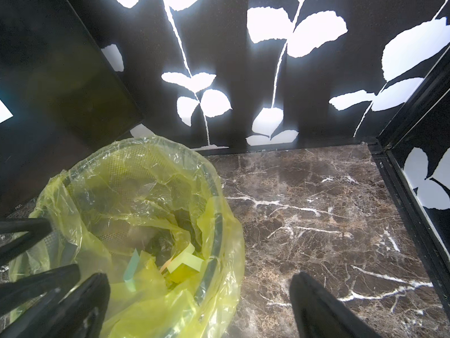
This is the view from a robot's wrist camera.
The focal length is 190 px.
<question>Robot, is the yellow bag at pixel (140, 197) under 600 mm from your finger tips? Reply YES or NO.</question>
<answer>YES.</answer>
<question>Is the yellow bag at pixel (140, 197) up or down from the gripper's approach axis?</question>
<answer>Down.</answer>
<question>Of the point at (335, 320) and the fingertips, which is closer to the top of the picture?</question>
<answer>The fingertips.</answer>
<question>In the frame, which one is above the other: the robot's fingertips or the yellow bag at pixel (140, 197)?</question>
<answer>The yellow bag at pixel (140, 197).</answer>
